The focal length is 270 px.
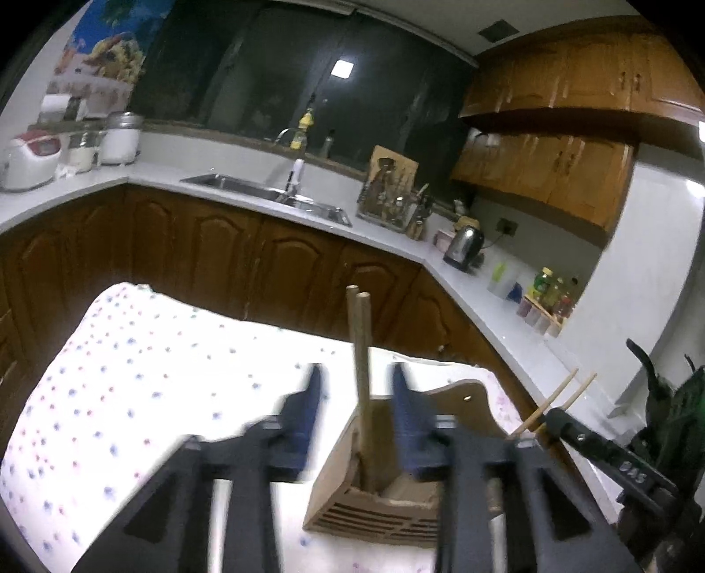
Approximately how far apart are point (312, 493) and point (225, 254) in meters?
1.054

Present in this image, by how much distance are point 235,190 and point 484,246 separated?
4.913ft

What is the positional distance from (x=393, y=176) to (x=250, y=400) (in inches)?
54.28

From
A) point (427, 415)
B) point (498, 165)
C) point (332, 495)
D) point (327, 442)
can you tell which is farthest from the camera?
point (498, 165)

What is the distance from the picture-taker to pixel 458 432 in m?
0.074

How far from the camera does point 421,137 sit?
153.9cm

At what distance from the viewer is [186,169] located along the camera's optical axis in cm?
122.9

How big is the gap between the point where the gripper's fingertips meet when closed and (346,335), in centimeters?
122.0

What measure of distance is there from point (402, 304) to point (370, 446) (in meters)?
1.187

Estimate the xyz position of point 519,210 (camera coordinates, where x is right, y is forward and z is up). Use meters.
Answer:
(0.962, 1.333, 0.542)

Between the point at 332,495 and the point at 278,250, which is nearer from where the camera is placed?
the point at 332,495

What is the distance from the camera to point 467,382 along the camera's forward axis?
0.176m

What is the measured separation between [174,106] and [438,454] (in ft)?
7.041

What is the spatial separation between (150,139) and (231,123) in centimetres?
56.2

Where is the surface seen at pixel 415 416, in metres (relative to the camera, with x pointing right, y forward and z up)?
(0.020, 0.085, -0.039)

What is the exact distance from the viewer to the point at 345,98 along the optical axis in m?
1.364

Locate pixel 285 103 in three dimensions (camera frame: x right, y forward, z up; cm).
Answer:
(-44.9, 132.6, 124.4)

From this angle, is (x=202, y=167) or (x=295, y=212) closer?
(x=295, y=212)

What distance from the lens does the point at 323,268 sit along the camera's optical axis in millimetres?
1154

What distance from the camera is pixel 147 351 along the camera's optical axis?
27.7 cm

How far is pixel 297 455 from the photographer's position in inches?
2.70

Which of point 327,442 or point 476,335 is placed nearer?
point 327,442

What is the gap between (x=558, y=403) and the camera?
1.510 feet

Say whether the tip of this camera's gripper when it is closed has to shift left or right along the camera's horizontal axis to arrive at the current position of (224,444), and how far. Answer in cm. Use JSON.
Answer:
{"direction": "left", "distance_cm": 4.0}

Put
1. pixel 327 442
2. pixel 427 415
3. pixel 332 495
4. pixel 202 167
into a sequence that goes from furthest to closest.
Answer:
pixel 202 167 > pixel 327 442 > pixel 332 495 > pixel 427 415

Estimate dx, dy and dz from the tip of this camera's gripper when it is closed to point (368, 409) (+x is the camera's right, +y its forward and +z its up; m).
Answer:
(0.006, 0.002, -0.021)

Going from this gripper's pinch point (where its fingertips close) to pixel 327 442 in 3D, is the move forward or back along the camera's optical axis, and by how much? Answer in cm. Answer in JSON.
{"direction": "forward", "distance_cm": 15.6}
